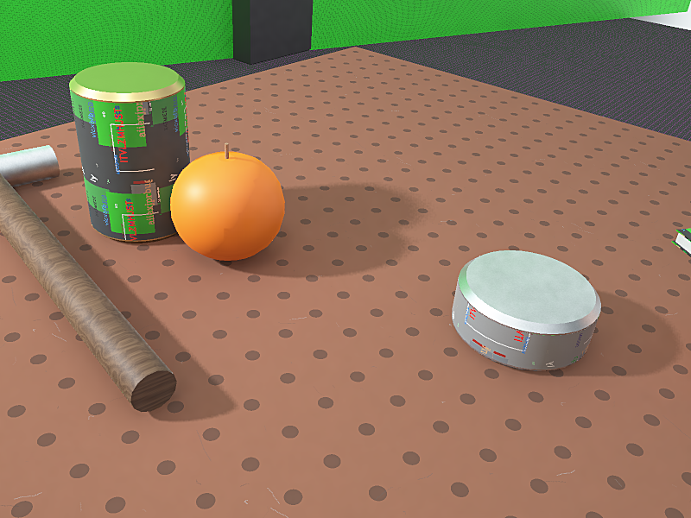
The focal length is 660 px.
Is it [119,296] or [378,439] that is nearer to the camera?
[378,439]

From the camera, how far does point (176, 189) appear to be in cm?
43.1

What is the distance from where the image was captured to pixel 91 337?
1.157 feet

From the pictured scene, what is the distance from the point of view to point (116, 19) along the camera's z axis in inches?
103.24

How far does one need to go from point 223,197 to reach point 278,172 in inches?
6.92

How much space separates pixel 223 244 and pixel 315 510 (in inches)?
7.50

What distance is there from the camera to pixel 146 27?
270.0cm

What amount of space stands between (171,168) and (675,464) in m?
0.350

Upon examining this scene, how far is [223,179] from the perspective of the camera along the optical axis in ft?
1.373

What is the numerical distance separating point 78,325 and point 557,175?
446 mm

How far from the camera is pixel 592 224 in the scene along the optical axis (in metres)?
0.543

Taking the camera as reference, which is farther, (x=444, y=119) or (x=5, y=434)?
(x=444, y=119)

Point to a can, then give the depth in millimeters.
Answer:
(525, 310), 374 millimeters

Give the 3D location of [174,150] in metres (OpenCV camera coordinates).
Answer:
(-0.116, -0.074, 0.447)

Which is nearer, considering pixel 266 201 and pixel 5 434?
pixel 5 434

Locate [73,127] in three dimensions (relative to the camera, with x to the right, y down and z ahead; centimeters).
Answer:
(-26.3, -12.8, 63.8)

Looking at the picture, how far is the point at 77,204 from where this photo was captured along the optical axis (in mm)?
512

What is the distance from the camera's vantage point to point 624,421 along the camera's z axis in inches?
13.95
